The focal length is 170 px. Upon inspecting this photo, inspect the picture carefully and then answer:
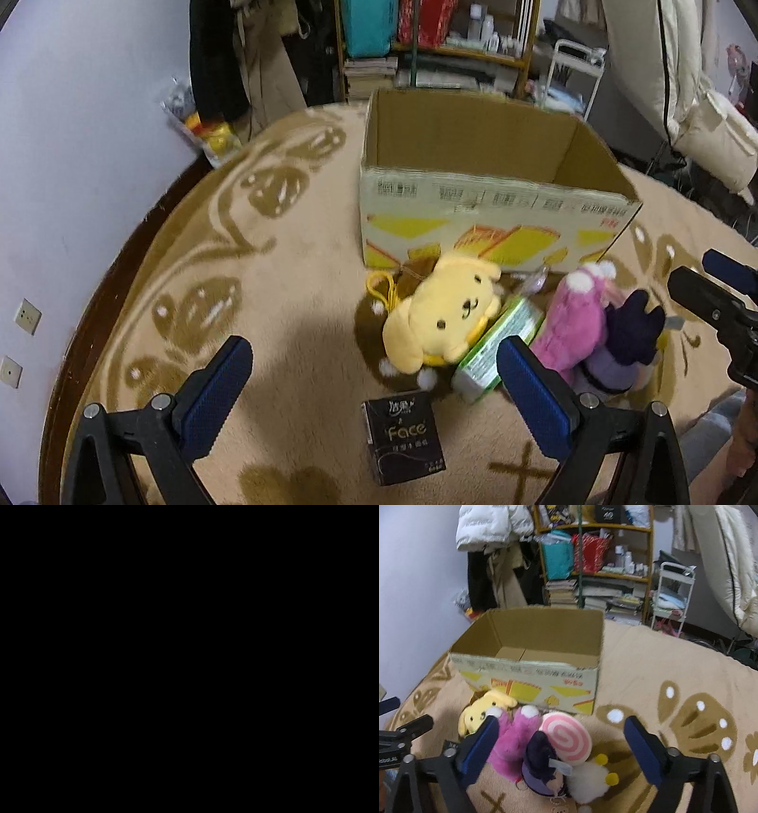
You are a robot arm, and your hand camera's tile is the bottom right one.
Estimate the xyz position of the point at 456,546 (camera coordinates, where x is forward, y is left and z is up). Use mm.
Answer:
(801, 797, 850)

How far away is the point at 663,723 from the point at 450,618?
1360 mm

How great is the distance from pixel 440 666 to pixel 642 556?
1.29m

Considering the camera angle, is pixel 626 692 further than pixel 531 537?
No

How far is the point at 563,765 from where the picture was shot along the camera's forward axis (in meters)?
0.12

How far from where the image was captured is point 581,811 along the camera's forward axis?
0.15 m

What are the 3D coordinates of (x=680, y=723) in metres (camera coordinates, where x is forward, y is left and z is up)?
(0.228, -0.198, -0.108)

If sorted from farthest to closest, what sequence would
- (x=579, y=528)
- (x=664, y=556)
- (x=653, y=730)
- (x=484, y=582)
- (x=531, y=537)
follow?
(x=484, y=582)
(x=531, y=537)
(x=579, y=528)
(x=664, y=556)
(x=653, y=730)

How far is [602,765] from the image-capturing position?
0.586 ft

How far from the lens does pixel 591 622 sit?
300 mm

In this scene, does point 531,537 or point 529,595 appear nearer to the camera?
point 531,537

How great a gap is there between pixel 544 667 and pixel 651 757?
6.04 inches

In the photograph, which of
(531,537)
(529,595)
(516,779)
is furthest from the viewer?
(529,595)

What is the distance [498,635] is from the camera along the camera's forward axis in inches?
14.51

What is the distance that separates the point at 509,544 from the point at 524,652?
93.6 cm

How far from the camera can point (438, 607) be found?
0.88 meters

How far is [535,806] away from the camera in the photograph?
157 millimetres

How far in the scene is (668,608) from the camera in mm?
761

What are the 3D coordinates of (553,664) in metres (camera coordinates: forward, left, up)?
(0.190, 0.018, -0.006)

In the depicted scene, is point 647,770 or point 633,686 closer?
point 647,770

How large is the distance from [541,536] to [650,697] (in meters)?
1.02

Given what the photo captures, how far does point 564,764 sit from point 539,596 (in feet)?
3.91

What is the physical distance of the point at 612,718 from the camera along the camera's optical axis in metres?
0.25
